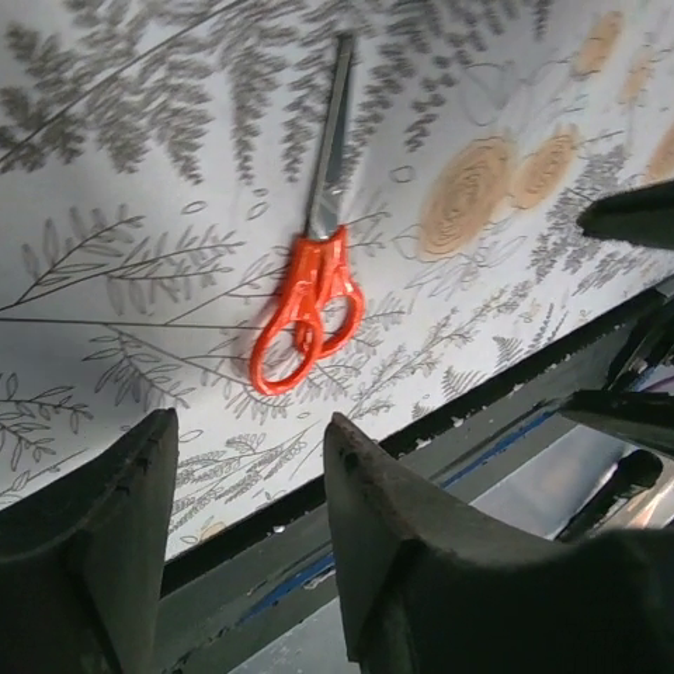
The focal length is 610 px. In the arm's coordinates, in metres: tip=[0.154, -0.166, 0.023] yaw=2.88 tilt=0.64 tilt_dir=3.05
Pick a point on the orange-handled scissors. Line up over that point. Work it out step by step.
Orange-handled scissors: pixel (306, 302)
Going straight down, the gripper lands at: (210, 380)
Error right in the image ≈ 0.028 m
Error up in the image ≈ 0.016 m
Image right, in the arm's axes = (cos(yaw), sin(yaw)) = (cos(2.88), sin(2.88)) = (-0.966, 0.259)
Image up, in the arm's axes = (-sin(yaw), cos(yaw)) = (-0.259, -0.966)
Move = error right × image right + error up × image up = 0.028 × (-0.966, 0.259) + 0.016 × (-0.259, -0.966) = (-0.031, -0.008) m
New position = tip + move = (0.154, -0.166) + (-0.031, -0.008) = (0.123, -0.174) m
Length of the move = √((-0.031)² + (-0.008)²) = 0.032 m
Lined up before moving (within 0.02 m)? 0.032 ≥ 0.02, so no
